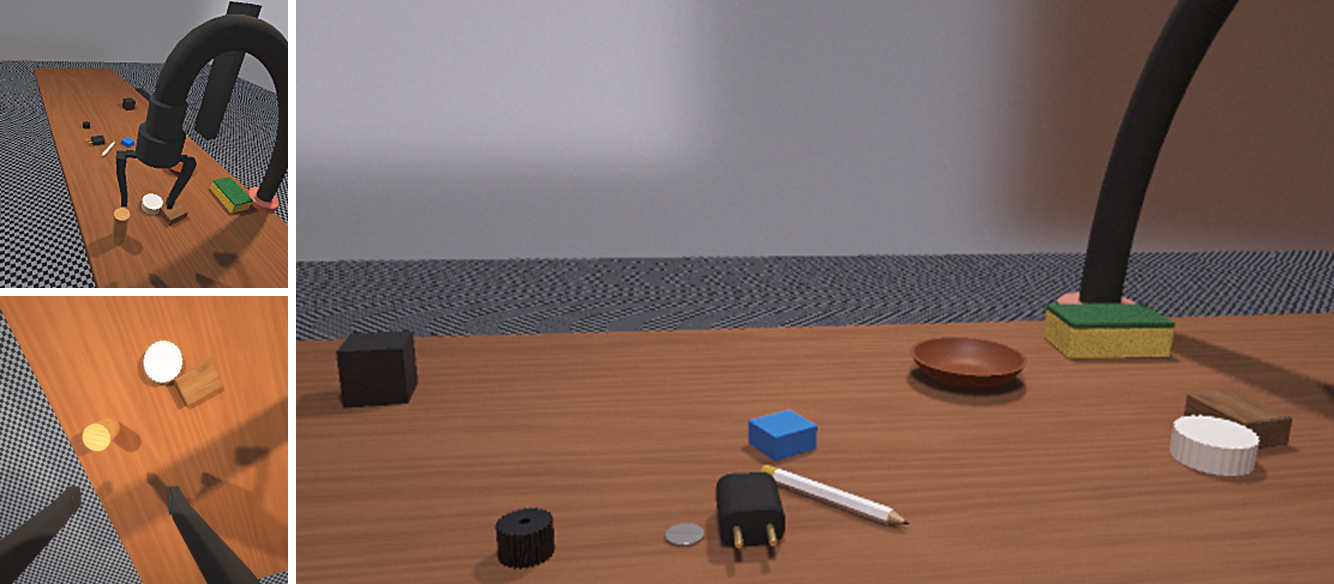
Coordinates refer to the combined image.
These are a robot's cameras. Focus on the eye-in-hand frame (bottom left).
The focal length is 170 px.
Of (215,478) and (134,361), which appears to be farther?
(215,478)

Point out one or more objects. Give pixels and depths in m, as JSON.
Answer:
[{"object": "cap", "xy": [162, 361], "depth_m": 0.251}, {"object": "block", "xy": [198, 383], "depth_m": 0.255}, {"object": "cylinder", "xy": [101, 433], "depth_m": 0.212}]

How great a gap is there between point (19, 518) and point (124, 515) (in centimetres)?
146.0

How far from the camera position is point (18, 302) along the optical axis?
0.253 metres

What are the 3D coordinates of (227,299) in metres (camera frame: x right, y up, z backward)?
(0.124, 0.208, -0.251)

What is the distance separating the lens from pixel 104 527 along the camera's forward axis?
4.440 feet

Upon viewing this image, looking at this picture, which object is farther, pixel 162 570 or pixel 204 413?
pixel 162 570

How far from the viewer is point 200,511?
33.0cm

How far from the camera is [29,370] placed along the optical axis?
3.585ft

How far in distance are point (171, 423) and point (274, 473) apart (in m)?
0.213

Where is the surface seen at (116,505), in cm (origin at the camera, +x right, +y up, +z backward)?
(-5.3, -12.7, -32.8)

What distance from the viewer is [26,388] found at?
111.8cm

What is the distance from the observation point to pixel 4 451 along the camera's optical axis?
3.990 feet

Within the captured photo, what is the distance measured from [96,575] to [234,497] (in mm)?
1665

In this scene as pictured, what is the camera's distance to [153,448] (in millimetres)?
302

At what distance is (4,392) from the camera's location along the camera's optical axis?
3.690ft

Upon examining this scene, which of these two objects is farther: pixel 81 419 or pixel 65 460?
pixel 65 460

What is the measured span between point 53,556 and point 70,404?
1.658 meters
